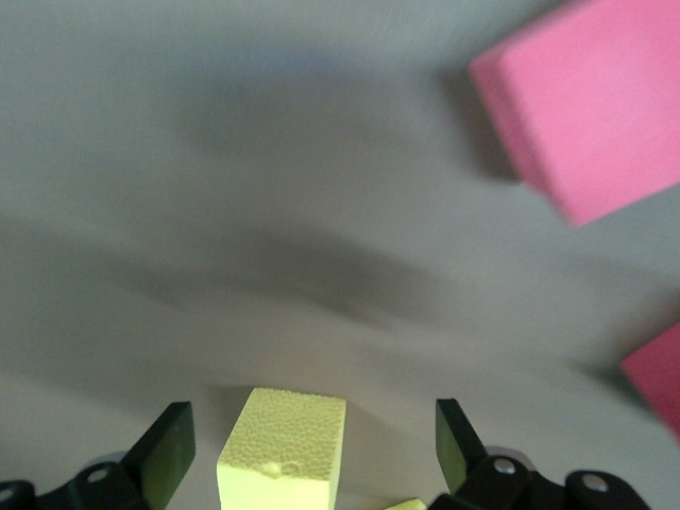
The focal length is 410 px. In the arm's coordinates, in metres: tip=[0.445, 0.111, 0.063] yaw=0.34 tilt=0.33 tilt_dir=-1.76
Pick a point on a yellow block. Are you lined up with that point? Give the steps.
Yellow block: pixel (279, 459)
Where the gripper would land: (342, 316)
Gap right in the image ≈ -0.026 m
Gap up in the image ≈ -0.061 m
Image right, in the arm's axes = (cos(yaw), sin(yaw)) = (cos(0.34), sin(0.34)) = (0.943, 0.333)
Image up, in the arm's axes = (-sin(yaw), cos(yaw)) = (-0.333, 0.943)
Move = gap right × image right + gap up × image up = -0.026 × (0.943, 0.333) + (-0.061) × (-0.333, 0.943) = (-0.004, -0.066) m
Goal = tip + move = (0.445, 0.111) + (-0.004, -0.066) = (0.441, 0.045) m
Length of the move = √((-0.004)² + (-0.066)²) = 0.066 m
Lined up (within 0.02 m)? 0.066 ≥ 0.02, so no
